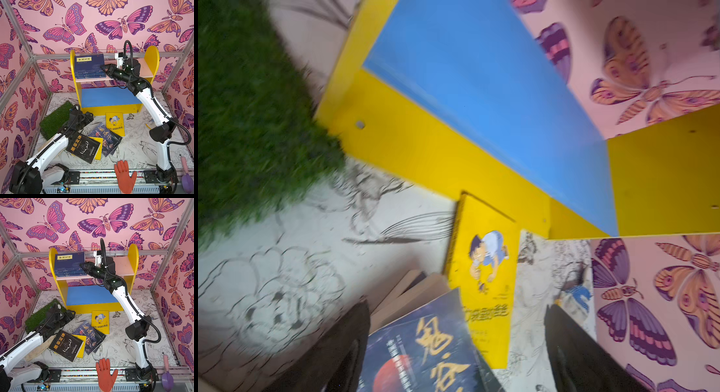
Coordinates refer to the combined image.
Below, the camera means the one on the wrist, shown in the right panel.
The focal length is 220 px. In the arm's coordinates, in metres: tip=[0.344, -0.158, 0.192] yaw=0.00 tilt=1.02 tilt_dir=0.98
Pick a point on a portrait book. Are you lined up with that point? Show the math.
Portrait book: at (426, 356)
Going straight down, the gripper lands at: (332, 292)
Error right in the image ≈ 0.080 m
Error up in the image ≈ -0.057 m
Image right, in the arm's axes = (cos(yaw), sin(yaw)) = (cos(0.00), sin(0.00)) = (1.000, 0.000)
Image up, in the arm's axes = (-sin(yaw), cos(yaw)) = (0.000, 1.000)
Move = error right × image right + error up × image up = 0.080 × (1.000, 0.000) + (-0.057) × (0.000, 1.000) = (0.080, -0.057) m
Target = tip + move = (0.344, -0.158) + (0.080, -0.057) = (0.424, -0.215) m
Length of the move = √(0.080² + (-0.057)²) = 0.098 m
Lined up (within 0.02 m)? 0.098 ≥ 0.02, so no
